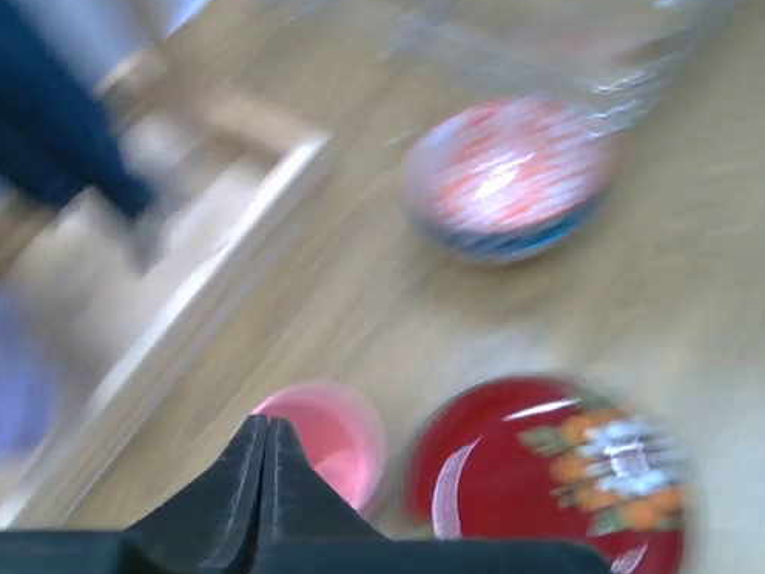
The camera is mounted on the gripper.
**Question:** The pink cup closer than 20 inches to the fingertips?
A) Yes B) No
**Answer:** A) Yes

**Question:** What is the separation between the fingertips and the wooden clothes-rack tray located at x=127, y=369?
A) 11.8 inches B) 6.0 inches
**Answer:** A) 11.8 inches

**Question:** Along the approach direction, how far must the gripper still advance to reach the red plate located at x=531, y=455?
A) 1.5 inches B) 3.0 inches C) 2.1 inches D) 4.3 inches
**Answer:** D) 4.3 inches

